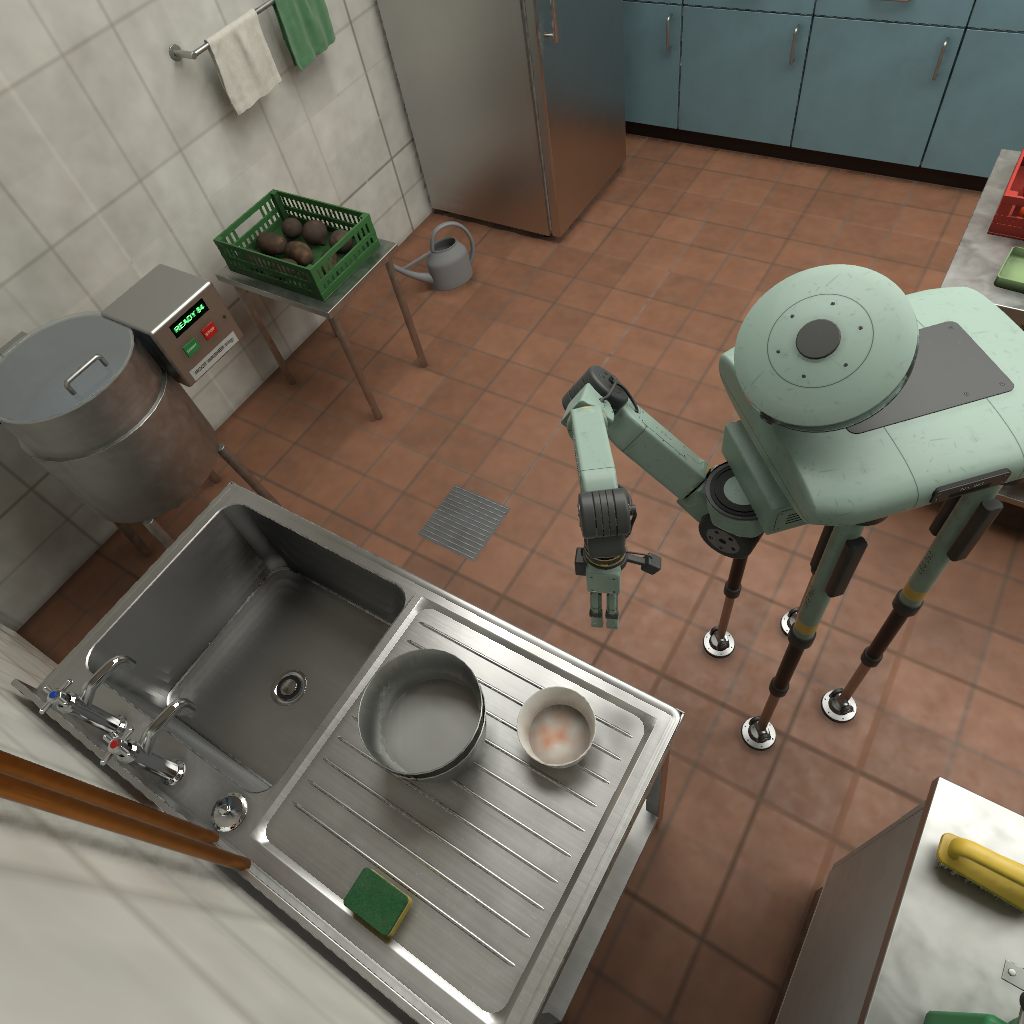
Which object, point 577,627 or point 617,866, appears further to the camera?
point 577,627

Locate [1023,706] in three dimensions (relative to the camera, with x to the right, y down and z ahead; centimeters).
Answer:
(146.1, 55.6, 202.7)

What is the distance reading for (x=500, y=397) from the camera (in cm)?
301.7

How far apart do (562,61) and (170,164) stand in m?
1.62

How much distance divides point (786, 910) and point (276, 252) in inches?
107.83

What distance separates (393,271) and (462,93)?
1.03m

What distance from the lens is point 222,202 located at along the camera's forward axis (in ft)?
9.15

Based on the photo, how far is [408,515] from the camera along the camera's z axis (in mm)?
2741

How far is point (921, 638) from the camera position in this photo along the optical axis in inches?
85.79

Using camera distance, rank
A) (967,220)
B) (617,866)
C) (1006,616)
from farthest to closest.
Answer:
(967,220), (1006,616), (617,866)

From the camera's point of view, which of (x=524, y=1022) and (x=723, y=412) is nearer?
(x=524, y=1022)

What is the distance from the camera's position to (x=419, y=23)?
3.00 meters

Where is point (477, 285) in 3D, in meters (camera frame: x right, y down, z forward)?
(-0.168, -1.104, 3.459)

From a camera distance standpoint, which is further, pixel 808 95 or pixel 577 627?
pixel 808 95

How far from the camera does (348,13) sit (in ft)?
9.71

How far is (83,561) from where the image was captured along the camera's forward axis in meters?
2.85

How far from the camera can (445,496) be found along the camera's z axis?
9.073ft

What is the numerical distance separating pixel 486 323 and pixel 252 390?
44.14 inches

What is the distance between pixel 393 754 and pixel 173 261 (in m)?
2.26

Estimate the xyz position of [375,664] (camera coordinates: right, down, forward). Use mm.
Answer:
(-273, 305, 1420)

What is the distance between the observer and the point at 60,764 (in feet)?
3.81

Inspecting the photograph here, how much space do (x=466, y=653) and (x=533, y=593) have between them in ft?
3.52

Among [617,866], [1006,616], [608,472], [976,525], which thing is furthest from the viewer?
[1006,616]
